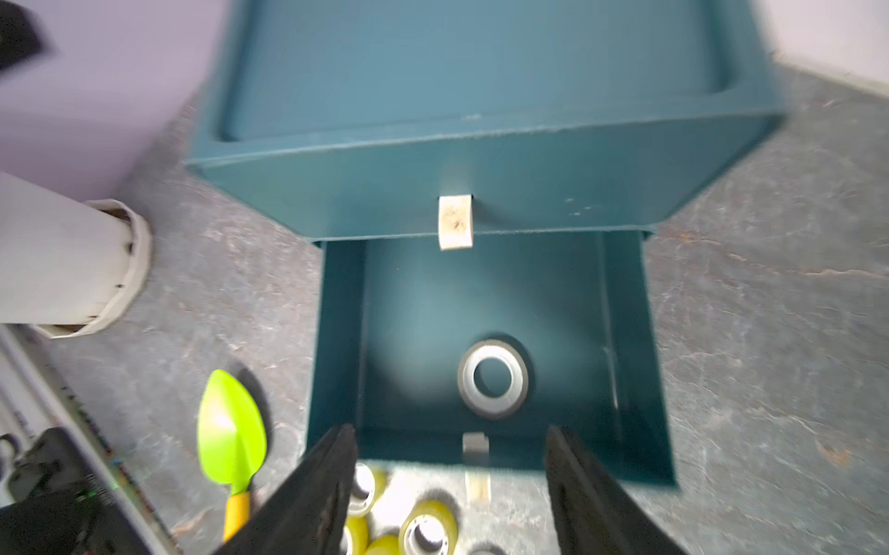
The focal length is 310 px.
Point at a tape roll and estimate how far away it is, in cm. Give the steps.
Pixel: (427, 534)
Endpoints: (401, 527), (457, 527)
Size in pixels = 457 - 401 = 56 px
Real size ≈ 4.6 cm
Depth = focal length × real size / size in pixels = 310 × 4.6 / 56 = 25.5 cm
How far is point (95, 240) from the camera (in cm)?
34.5
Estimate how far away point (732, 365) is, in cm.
25.9
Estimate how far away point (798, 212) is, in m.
0.28
